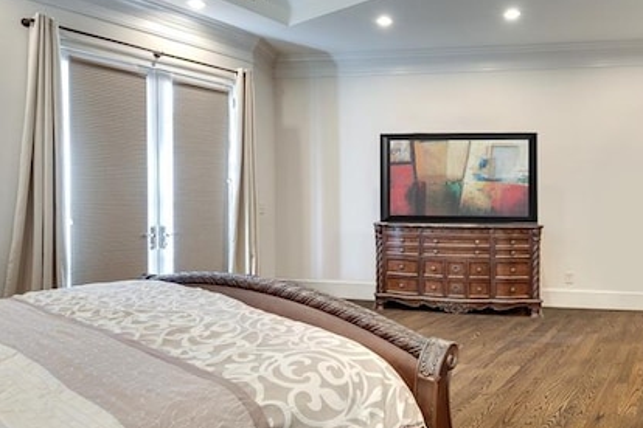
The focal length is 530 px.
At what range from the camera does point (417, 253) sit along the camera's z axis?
5.41m

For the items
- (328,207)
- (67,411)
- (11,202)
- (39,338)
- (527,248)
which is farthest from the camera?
(328,207)

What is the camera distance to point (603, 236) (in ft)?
17.5

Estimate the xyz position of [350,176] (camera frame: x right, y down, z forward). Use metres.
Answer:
(0.34, -0.44, 6.15)

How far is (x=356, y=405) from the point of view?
1.31m

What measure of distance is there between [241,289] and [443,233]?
339 centimetres

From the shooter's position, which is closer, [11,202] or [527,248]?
[11,202]

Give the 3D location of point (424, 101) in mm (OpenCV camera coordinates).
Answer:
(1165, -1266, 5859)

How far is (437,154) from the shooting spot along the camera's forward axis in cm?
545

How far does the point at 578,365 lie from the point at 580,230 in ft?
7.26

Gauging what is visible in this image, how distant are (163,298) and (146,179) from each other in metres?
2.59

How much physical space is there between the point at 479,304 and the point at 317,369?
4.20 metres

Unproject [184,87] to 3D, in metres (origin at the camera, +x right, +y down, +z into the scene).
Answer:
(-1.21, -1.13, 4.86)

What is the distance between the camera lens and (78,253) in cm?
405

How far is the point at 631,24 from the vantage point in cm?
458

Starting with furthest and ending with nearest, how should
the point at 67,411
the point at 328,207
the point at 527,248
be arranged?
the point at 328,207, the point at 527,248, the point at 67,411

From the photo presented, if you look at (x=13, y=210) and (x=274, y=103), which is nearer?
(x=13, y=210)

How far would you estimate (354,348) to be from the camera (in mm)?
1515

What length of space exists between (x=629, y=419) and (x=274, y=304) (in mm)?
2057

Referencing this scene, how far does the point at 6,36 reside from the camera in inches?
144

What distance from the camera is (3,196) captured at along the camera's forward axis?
3637 mm

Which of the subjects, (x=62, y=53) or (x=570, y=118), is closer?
(x=62, y=53)

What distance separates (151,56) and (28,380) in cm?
369
